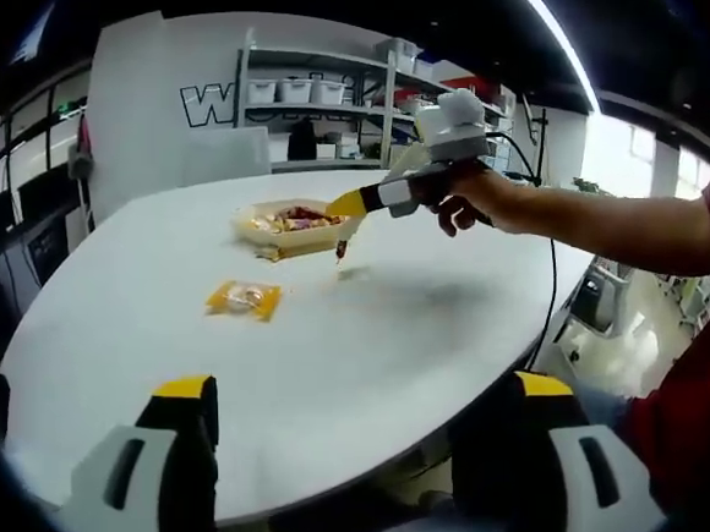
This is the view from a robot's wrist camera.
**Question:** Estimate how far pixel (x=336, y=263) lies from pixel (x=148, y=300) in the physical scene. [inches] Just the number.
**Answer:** 10

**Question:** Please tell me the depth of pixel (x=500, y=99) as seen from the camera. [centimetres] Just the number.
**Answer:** 355

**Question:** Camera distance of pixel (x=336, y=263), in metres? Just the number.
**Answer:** 0.35

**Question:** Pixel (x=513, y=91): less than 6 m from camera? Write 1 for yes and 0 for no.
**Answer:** 1

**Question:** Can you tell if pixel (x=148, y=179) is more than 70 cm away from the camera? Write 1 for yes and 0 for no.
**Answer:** 1

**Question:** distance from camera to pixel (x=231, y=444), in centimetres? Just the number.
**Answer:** 12

